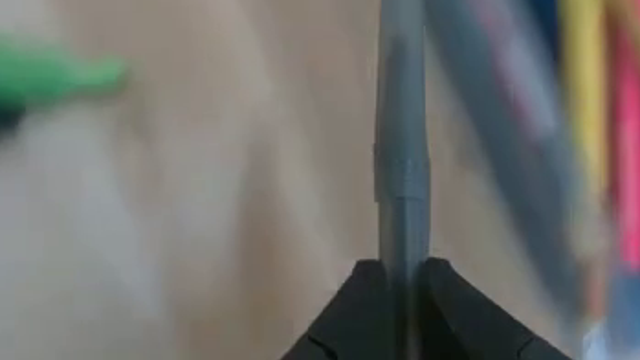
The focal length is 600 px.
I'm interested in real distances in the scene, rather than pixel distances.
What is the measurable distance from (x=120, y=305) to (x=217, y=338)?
23mm

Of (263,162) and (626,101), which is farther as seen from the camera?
(626,101)

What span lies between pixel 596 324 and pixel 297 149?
0.11 meters

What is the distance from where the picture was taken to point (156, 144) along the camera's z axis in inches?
5.60

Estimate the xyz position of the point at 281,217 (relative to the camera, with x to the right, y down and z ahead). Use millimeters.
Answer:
(-10, 10, 152)

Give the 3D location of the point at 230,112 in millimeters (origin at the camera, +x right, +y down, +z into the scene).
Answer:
(-23, -17, 151)

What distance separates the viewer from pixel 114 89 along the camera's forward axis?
0.14 m

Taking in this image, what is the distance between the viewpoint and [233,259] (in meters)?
0.14

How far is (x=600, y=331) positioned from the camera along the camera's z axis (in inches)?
7.16

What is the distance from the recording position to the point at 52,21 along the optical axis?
13.7 centimetres

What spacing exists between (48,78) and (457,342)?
102 millimetres

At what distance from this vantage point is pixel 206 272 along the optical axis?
5.58 inches

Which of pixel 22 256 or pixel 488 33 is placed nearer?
pixel 22 256

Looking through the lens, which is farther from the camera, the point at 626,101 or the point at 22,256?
the point at 626,101

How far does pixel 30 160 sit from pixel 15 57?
22 mm

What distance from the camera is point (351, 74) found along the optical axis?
0.17m

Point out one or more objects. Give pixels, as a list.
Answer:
- thin grey pen [397, 89]

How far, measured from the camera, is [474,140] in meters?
0.18
